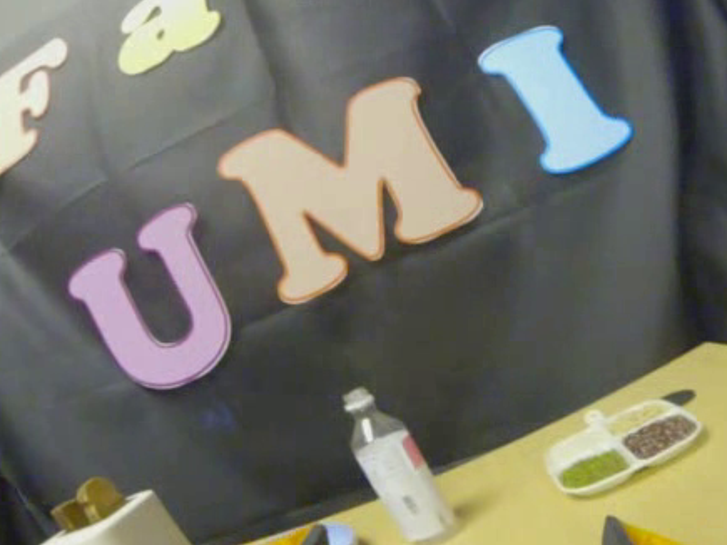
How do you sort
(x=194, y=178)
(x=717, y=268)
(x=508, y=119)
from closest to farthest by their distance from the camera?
(x=717, y=268) < (x=508, y=119) < (x=194, y=178)

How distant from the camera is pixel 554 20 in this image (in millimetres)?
849

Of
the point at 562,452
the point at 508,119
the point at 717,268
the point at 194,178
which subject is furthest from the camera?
the point at 194,178

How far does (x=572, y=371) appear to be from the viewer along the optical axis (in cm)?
78.6

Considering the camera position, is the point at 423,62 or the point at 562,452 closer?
the point at 562,452

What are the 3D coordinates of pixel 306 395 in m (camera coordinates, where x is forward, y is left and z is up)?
(0.893, 0.100, -0.232)

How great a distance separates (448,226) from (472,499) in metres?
0.483

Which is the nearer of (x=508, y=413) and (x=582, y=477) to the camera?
(x=582, y=477)

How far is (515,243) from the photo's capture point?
0.831 meters

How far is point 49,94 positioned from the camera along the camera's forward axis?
1.038 m

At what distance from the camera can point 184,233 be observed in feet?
3.088

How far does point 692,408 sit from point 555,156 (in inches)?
19.88

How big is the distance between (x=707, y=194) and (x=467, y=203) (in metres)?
0.396

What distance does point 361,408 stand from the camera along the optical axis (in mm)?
525

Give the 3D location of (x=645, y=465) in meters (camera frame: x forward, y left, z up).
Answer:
(0.416, -0.250, -0.199)

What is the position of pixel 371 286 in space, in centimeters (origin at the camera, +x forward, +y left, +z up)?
(88.3, -1.3, -2.6)

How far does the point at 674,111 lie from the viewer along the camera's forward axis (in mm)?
751

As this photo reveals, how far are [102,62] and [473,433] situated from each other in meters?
1.149

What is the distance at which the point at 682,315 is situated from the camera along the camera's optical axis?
2.394 ft

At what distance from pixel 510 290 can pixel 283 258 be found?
1.228 feet

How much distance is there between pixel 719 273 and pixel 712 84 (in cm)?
38.1

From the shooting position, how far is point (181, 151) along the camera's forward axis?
0.961m

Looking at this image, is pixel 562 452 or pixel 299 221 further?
pixel 299 221
